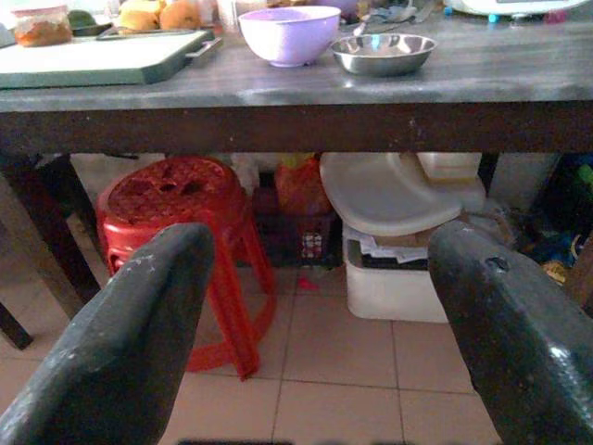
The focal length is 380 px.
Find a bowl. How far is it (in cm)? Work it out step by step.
Pixel: (289, 37)
Edges: (246, 41), (337, 32)
Apparent size = √((337 − 246)² + (41 − 32)²) = 91 px
Real size ≈ 11.7 cm
Depth = focal length × real size / apparent size = 380 × 11.7 / 91 = 48.9 cm
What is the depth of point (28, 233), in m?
0.67
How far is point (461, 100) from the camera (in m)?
0.41
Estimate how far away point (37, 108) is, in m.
0.47
